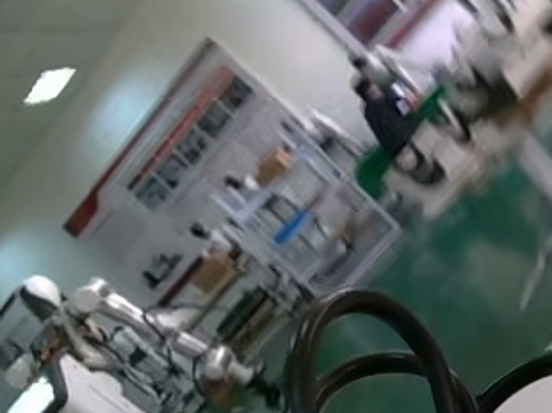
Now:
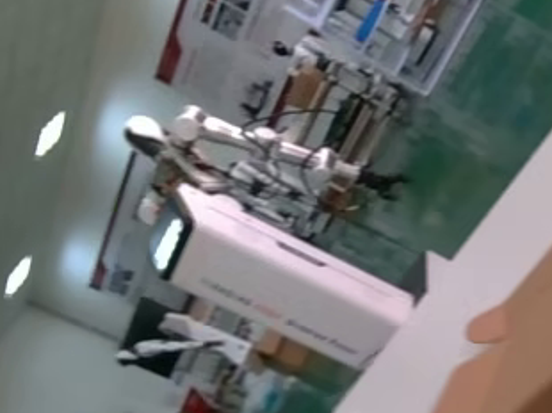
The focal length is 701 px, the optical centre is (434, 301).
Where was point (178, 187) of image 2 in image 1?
[60, 358]
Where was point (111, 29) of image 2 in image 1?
[32, 174]
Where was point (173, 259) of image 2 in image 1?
out of view
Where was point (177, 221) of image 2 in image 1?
[48, 394]
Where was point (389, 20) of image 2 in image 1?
[309, 229]
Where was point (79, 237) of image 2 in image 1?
out of view
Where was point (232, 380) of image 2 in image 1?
out of view
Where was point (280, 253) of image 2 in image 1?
out of view
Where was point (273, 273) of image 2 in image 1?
out of view
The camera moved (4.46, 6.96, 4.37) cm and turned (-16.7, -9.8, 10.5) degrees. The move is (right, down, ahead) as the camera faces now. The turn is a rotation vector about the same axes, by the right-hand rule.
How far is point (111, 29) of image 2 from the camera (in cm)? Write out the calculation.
Same point in image 1: (32, 174)
Lens distortion: small
Without the rotation = (32, 174) rotated by (16.7, 9.8, -10.5) degrees = (119, 35)
Parallax in x = 119 - 111 = 8 px, too small to triangulate
Depth by eye ≈ 655.5 cm
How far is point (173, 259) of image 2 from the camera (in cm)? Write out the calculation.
Same point in image 1: out of view, so can't triangulate
Depth by eye ≈ 235.4 cm
